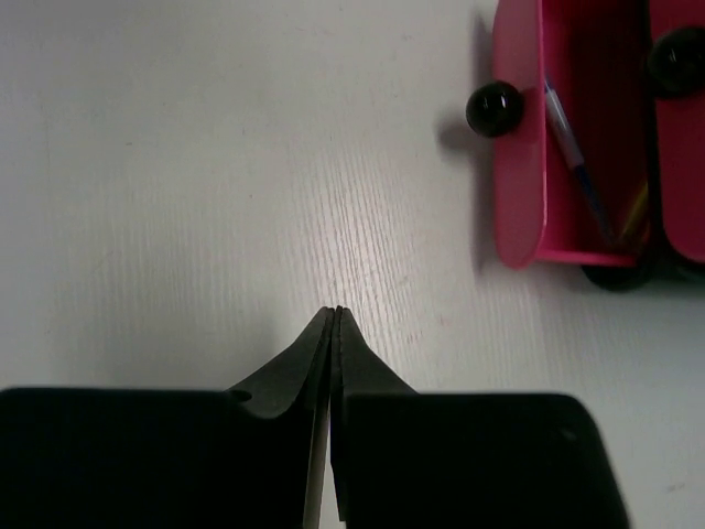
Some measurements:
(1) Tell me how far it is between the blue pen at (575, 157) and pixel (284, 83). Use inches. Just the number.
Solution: 7
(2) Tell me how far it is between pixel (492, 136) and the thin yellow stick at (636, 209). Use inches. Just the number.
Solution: 4
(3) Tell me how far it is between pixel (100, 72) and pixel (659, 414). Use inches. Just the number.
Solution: 15
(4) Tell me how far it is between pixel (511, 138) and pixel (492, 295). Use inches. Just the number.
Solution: 4
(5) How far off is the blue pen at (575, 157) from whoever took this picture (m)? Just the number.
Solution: 0.26
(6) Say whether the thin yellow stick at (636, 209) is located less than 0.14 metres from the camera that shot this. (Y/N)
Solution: N
